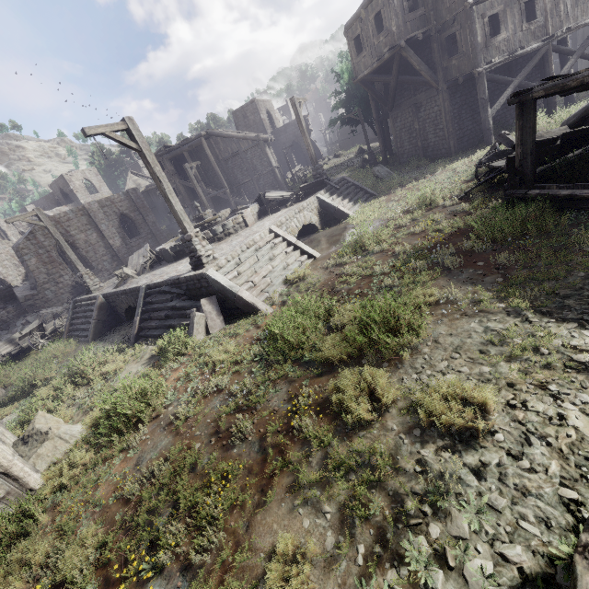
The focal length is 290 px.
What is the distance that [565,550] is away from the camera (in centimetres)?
231

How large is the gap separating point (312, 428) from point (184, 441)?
2423mm

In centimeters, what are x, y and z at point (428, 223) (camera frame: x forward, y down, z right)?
(970, -235, 441)

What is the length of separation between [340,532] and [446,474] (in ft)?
4.19

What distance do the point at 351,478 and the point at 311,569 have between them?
96 centimetres

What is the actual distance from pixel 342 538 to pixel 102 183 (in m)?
66.2

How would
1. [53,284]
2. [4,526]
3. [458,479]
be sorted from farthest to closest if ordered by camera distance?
[53,284], [4,526], [458,479]

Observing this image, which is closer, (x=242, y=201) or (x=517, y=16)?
(x=517, y=16)

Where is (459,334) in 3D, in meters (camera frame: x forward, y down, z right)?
(4.87, 0.66, 2.73)

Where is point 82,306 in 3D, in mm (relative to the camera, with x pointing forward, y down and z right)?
(15508, 606, -11170)

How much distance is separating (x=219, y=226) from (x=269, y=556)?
504 inches

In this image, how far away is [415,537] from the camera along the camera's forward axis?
9.18 ft

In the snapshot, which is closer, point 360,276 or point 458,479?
point 458,479

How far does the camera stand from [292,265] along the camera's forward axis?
10.9m

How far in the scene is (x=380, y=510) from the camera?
3104 millimetres

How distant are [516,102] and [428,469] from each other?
8.85m

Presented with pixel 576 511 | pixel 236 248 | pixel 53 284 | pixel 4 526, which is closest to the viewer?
pixel 576 511

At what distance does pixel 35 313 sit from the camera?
998 inches

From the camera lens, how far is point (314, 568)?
2.89 meters

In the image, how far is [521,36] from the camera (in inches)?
602

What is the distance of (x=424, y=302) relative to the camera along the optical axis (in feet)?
19.4

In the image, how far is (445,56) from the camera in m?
16.2
